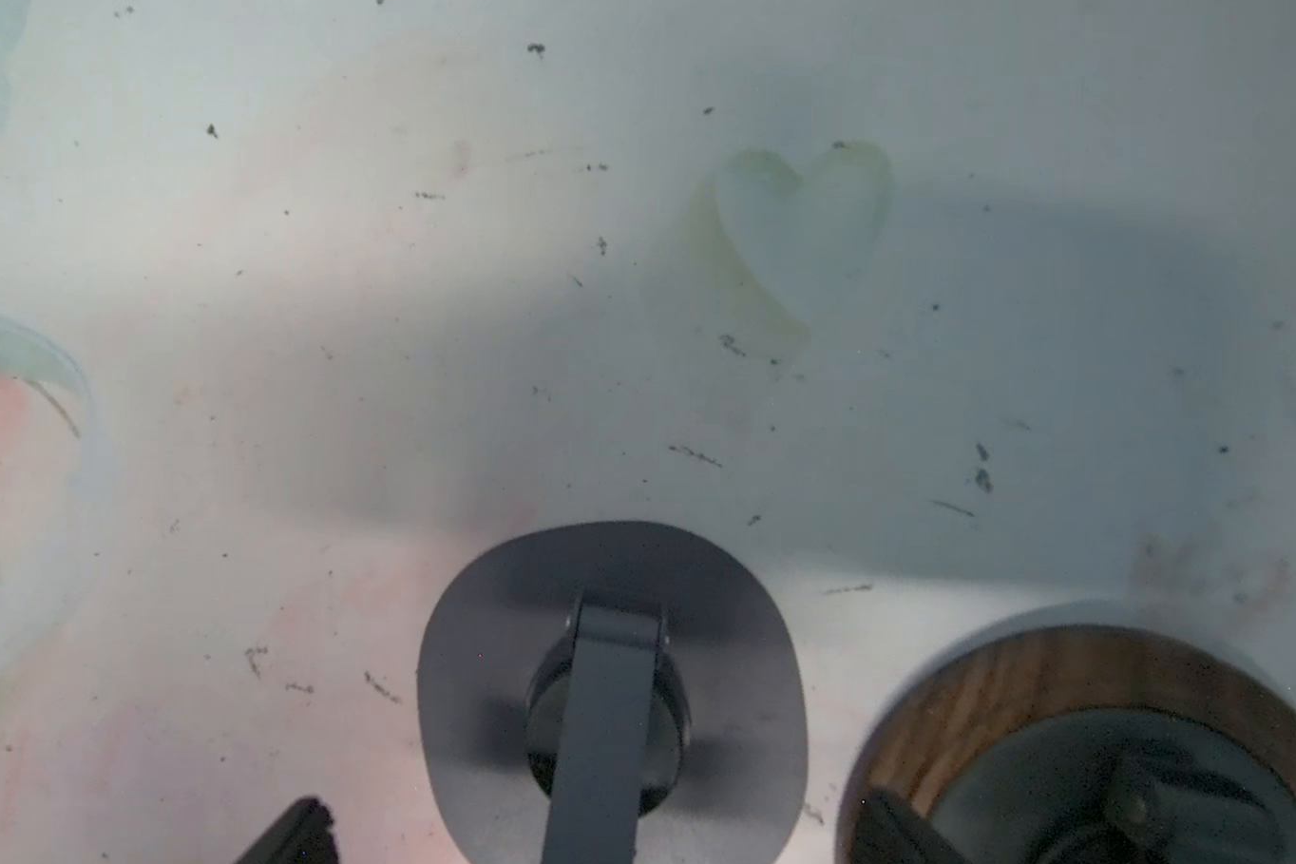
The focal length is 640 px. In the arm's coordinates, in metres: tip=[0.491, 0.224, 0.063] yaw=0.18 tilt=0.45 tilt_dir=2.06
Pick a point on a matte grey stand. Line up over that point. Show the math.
Matte grey stand: pixel (495, 643)
Going straight down, the gripper lands at: (589, 772)
Offset right in the image ≈ -0.024 m
Offset up in the image ≈ 0.009 m
Image right, in the arm's axes = (cos(yaw), sin(yaw)) = (cos(0.18), sin(0.18)) = (0.984, 0.179)
Image up, in the arm's axes = (-sin(yaw), cos(yaw)) = (-0.179, 0.984)
Move = offset right × image right + offset up × image up = -0.024 × (0.984, 0.179) + 0.009 × (-0.179, 0.984) = (-0.025, 0.005) m
Goal = tip + move = (0.491, 0.224) + (-0.025, 0.005) = (0.466, 0.229) m
Distance to move = √((-0.025)² + 0.005²) = 0.025 m
Lined up already (within 0.02 m)? 0.025 ≥ 0.02, so no
